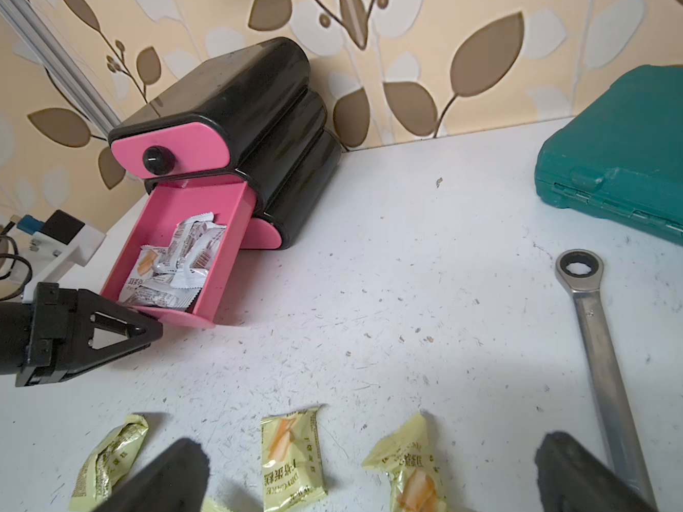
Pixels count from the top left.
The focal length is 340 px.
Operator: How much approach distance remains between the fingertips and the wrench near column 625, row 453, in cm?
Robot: 8.1
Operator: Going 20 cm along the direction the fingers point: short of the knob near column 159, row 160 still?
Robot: yes
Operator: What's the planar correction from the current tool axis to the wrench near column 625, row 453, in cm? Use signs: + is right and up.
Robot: (+16.1, -10.7)
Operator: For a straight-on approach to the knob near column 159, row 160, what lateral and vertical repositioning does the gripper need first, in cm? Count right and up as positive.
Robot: (-23.4, +1.0)
